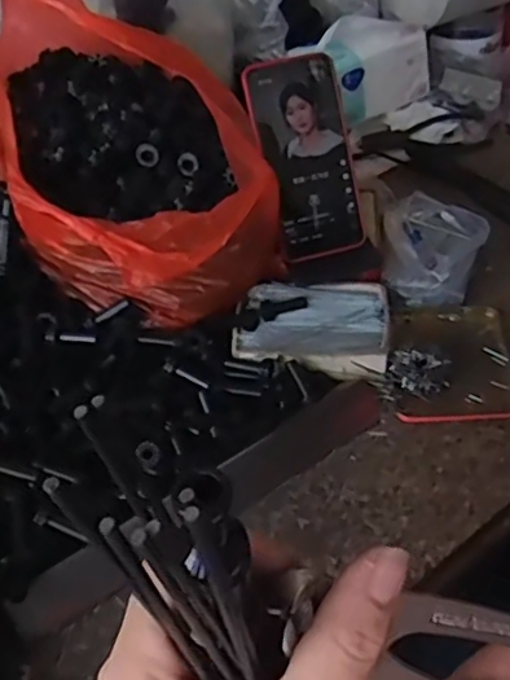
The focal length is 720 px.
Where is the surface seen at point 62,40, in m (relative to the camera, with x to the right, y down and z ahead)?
(-0.172, -0.270, 0.662)

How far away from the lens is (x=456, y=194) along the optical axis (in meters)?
0.75

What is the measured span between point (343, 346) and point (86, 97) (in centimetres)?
30.0

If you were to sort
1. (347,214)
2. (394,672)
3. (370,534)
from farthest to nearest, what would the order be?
(347,214)
(370,534)
(394,672)

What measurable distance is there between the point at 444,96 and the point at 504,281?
0.982ft

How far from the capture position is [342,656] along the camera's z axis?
0.20 m

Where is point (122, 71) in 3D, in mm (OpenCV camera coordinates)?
(-118, -241, 655)

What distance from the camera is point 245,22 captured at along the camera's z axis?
806 millimetres

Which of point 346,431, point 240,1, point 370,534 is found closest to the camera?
point 370,534

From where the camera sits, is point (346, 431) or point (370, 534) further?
point (346, 431)

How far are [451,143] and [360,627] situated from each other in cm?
72.7

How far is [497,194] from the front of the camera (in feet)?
2.39

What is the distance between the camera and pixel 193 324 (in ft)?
1.94

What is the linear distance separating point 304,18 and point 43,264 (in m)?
0.43

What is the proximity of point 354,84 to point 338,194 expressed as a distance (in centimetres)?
22.7

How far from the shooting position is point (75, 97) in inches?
24.23

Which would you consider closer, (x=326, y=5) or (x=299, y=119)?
(x=299, y=119)

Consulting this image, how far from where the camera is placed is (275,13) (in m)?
0.79

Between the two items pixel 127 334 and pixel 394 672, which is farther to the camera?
pixel 127 334

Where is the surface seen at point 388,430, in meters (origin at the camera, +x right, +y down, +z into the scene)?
(0.104, 0.070, 0.554)

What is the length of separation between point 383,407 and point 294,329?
0.10 metres

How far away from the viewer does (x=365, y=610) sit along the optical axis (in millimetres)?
200

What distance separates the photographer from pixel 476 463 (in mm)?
524
